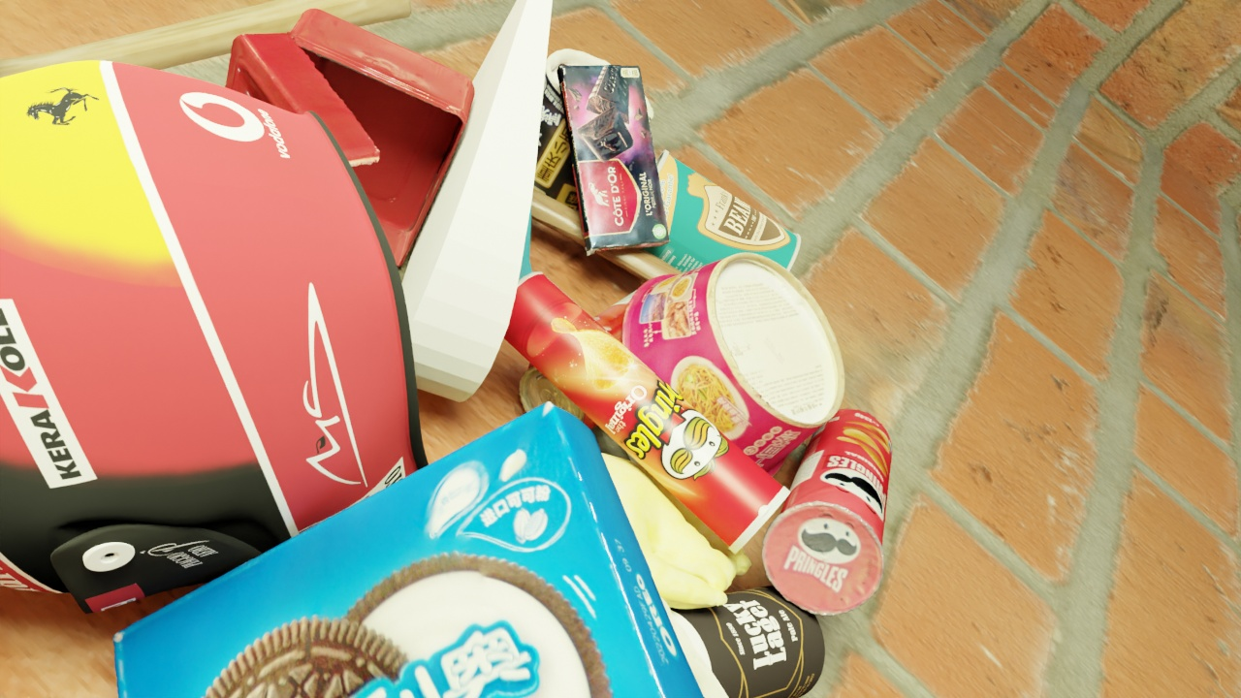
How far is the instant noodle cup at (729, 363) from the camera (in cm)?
65.8
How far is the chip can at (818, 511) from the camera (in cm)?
64.5
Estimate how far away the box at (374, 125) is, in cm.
60.8
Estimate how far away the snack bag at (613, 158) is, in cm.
72.6
